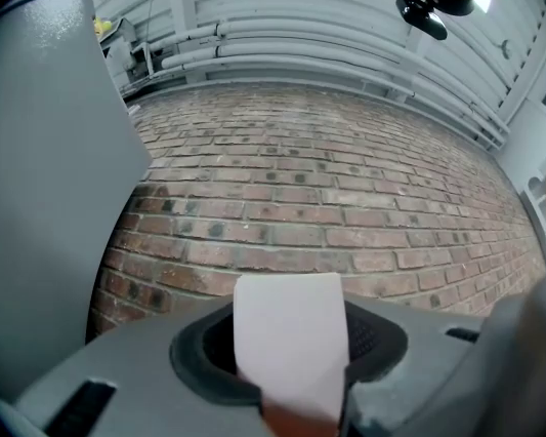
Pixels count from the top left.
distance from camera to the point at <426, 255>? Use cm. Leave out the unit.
30.2
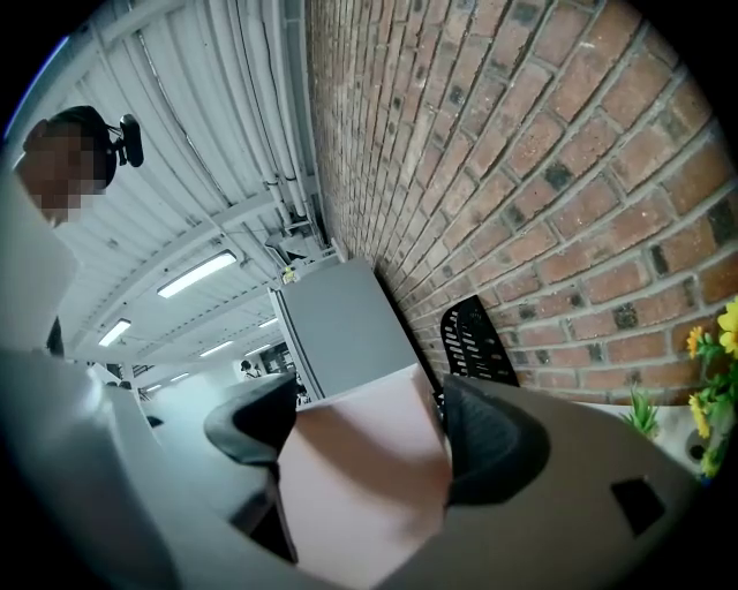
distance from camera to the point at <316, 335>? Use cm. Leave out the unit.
79.7
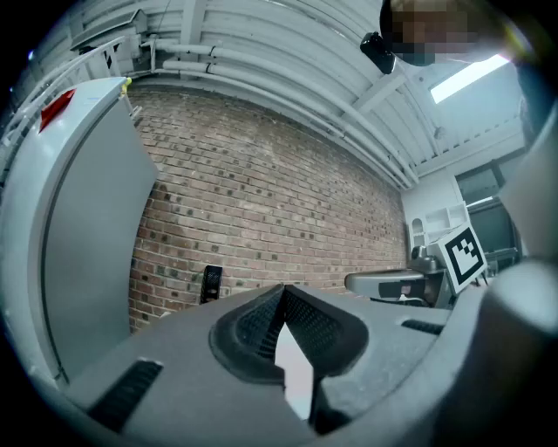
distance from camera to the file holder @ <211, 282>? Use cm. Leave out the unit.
63.1
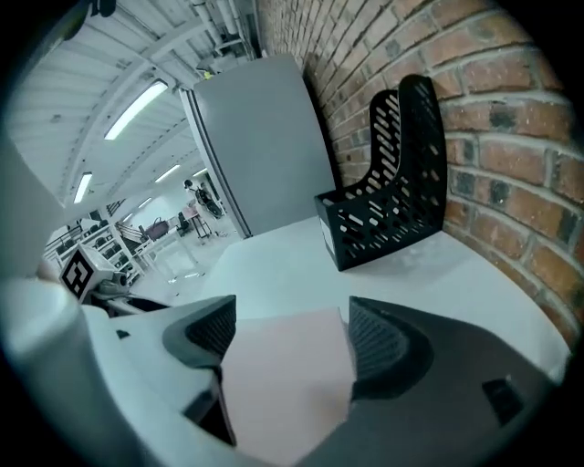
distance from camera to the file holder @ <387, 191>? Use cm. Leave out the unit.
18.1
